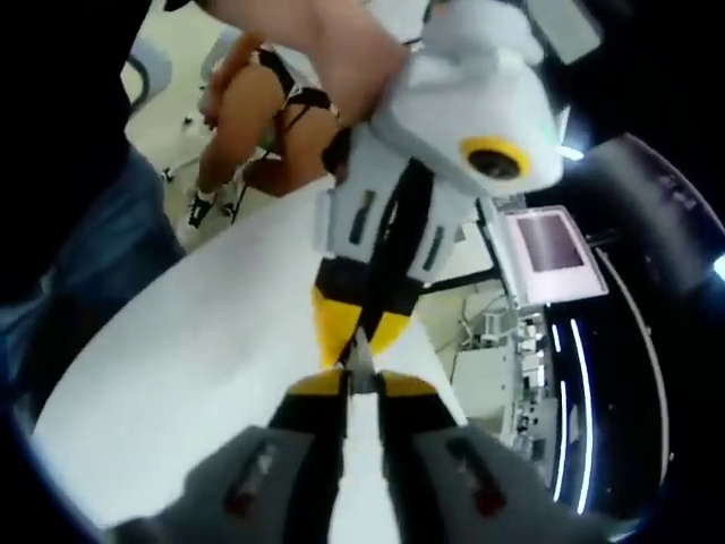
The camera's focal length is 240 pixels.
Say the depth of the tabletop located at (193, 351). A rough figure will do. roughly 13 cm
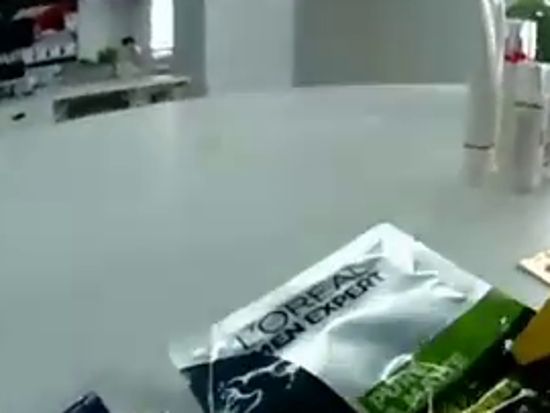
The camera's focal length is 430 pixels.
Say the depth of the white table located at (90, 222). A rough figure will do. roughly 32 cm
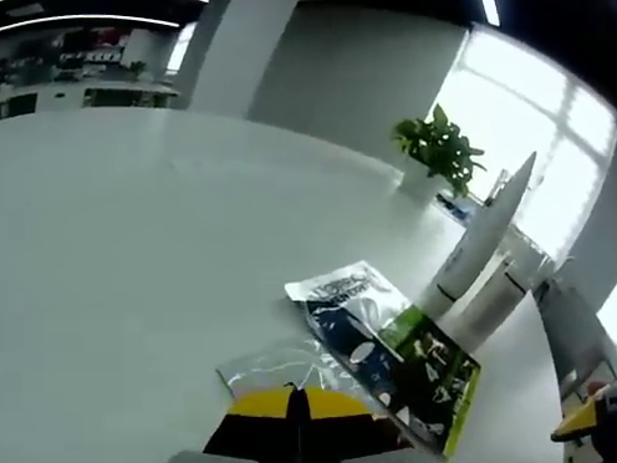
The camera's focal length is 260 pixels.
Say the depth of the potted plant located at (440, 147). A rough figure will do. roughly 82 cm
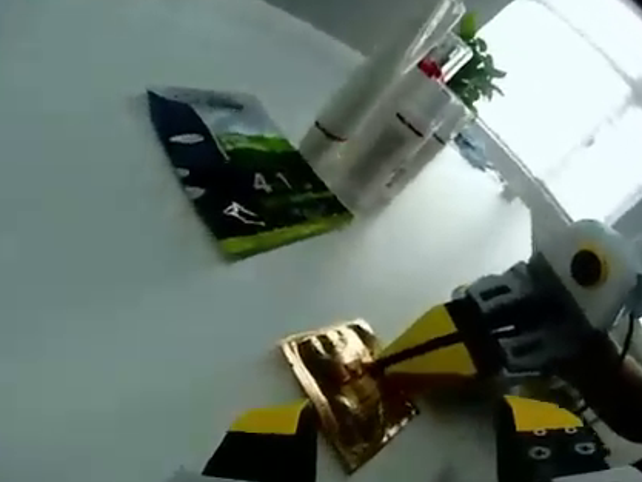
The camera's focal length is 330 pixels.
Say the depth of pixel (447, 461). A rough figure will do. roughly 13 cm
